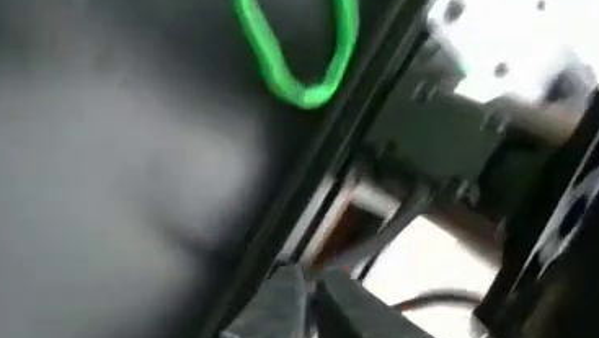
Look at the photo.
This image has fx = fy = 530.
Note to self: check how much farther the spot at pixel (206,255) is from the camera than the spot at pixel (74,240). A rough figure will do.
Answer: Around 0.04 m.
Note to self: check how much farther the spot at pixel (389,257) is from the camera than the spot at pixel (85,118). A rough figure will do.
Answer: Around 0.12 m.
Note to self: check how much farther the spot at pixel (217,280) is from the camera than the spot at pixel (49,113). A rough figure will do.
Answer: Around 0.07 m.
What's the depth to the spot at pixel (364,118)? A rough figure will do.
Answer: Around 0.20 m.
